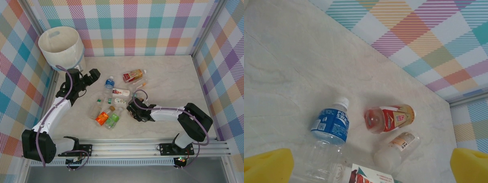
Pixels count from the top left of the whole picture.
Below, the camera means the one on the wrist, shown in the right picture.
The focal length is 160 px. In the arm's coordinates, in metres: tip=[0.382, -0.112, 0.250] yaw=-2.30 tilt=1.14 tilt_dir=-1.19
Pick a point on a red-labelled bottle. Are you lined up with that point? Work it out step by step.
Red-labelled bottle: at (389, 118)
Going straight down, the gripper lands at: (267, 173)
Error right in the picture ≈ 0.208 m
Error up in the picture ≈ 0.120 m
Picture right, in the arm's axes = (cos(yaw), sin(yaw)) = (cos(-2.30), sin(-2.30)) = (-0.666, -0.746)
Picture up, in the arm's axes = (-sin(yaw), cos(yaw)) = (0.746, -0.666)
Move = error right × picture right + error up × picture up = 0.208 × (-0.666, -0.746) + 0.120 × (0.746, -0.666) = (-0.049, -0.235) m
New position = tip + move = (0.382, -0.112) + (-0.049, -0.235) = (0.333, -0.347) m
Distance to move = √((-0.049)² + (-0.235)²) = 0.240 m
Lined up (within 0.02 m)? 0.240 ≥ 0.02, so no
